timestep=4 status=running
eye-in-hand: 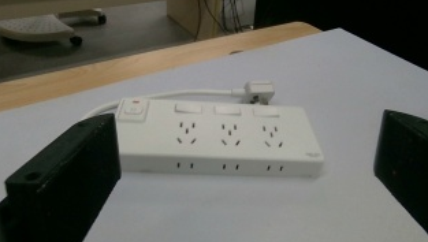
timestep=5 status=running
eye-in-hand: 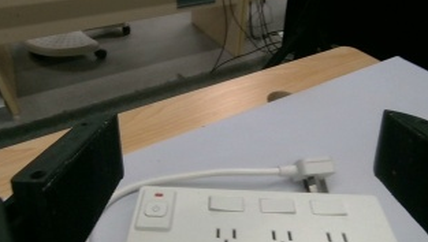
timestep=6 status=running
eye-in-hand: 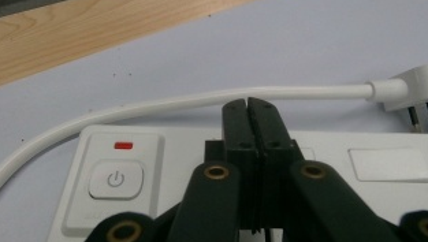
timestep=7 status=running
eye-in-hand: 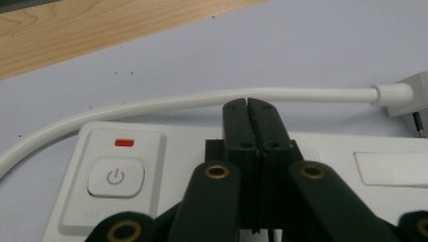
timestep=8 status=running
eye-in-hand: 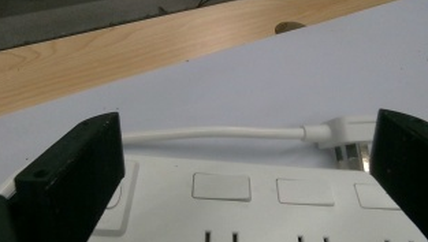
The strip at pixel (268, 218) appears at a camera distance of 0.146 meters.
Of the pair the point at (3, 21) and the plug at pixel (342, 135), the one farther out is the point at (3, 21).
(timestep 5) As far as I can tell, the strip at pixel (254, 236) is 0.235 meters from the camera.
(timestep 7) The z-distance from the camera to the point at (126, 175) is 0.101 meters.
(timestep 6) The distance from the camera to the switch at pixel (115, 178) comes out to 0.103 meters.
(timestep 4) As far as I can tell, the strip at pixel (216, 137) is 0.299 meters from the camera.
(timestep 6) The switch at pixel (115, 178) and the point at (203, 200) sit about 0.053 meters from each other.
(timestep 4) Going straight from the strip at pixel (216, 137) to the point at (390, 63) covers 0.400 meters.
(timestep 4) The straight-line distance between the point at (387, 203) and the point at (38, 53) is 1.815 meters.
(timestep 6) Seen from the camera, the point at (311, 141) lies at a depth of 0.118 meters.
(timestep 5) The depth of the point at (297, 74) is 0.503 meters.
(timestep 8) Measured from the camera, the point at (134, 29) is 0.299 meters away.
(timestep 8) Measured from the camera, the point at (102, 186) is 0.085 meters away.
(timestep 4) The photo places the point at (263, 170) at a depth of 0.293 meters.
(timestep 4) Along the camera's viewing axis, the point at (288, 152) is 0.293 meters out.
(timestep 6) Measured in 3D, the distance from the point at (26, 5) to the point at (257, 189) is 1.467 meters.
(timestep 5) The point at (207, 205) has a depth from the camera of 0.253 meters.
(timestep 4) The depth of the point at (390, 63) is 0.520 meters.
